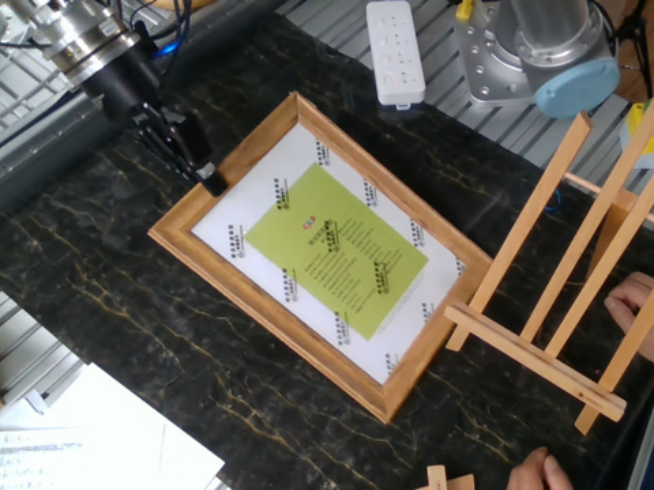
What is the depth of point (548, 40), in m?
0.79
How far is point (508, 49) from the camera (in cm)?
99.8
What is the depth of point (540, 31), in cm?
77.8
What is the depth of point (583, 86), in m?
0.85
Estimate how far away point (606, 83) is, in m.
0.86
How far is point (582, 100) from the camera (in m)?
0.88
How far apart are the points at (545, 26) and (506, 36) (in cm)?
22.6
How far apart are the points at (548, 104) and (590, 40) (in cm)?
10.0
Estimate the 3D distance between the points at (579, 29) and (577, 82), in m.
0.07
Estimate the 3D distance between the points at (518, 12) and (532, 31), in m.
0.03
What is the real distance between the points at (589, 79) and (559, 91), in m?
0.04
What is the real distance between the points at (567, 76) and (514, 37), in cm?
14.9
